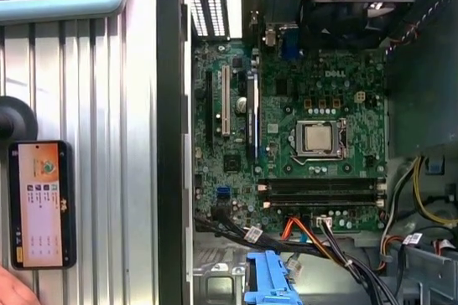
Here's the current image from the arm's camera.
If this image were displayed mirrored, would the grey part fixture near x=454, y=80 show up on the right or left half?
Left.
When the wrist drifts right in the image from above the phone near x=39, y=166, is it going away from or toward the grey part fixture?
Toward.
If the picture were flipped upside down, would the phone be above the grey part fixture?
Yes.
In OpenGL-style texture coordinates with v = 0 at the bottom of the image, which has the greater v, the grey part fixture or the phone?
The grey part fixture.
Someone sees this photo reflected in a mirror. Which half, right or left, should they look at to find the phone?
Right.
